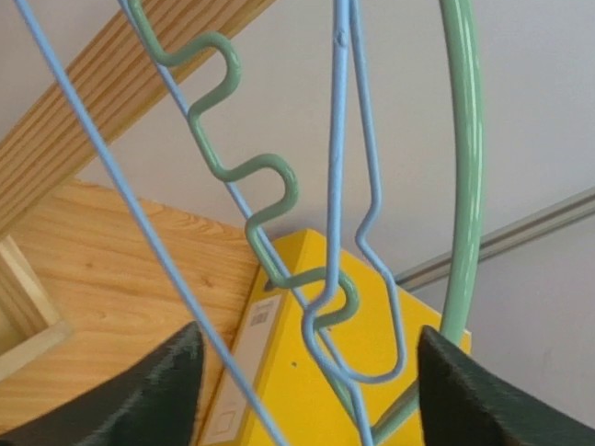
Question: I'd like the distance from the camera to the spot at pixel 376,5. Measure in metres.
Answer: 0.496

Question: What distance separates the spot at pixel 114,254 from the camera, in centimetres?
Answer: 63.7

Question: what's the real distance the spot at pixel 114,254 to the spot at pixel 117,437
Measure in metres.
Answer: 0.578

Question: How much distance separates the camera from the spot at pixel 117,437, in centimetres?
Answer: 8.4

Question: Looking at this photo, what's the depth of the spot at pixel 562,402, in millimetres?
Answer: 819

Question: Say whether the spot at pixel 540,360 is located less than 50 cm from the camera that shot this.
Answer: nope

